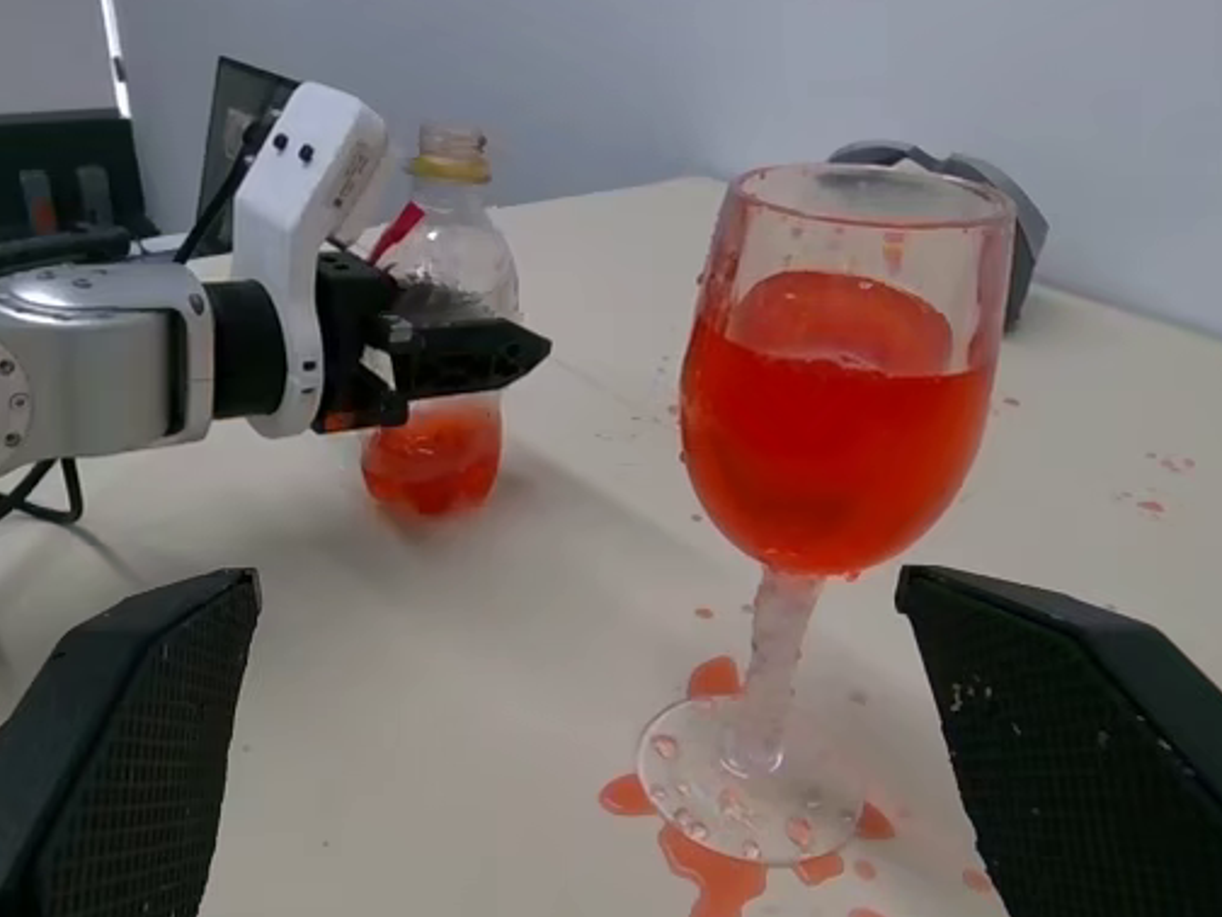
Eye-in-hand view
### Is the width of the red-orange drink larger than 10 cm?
nope

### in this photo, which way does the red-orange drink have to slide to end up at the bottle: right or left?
left

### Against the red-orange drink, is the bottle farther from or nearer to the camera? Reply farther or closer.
farther

